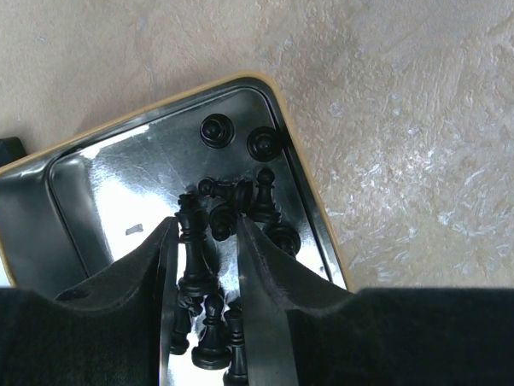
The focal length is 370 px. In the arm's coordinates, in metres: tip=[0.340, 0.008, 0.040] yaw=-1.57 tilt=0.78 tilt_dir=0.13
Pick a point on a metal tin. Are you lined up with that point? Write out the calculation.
Metal tin: pixel (79, 200)
Going straight down, the gripper lands at: (212, 216)
Error right in the picture ≈ -0.066 m
Error up in the picture ≈ 0.005 m
Picture right, in the arm's axes = (cos(yaw), sin(yaw)) = (cos(-1.57), sin(-1.57)) = (0.001, -1.000)
Picture up, in the arm's axes = (-sin(yaw), cos(yaw)) = (1.000, 0.001)
Move = error right × picture right + error up × picture up = -0.066 × (0.001, -1.000) + 0.005 × (1.000, 0.001) = (0.005, 0.066) m
Target = tip + move = (0.340, 0.008) + (0.005, 0.066) = (0.345, 0.074) m
Length of the move = √(0.005² + 0.066²) = 0.066 m
Lined up (within 0.02 m)? 0.066 ≥ 0.02, so no
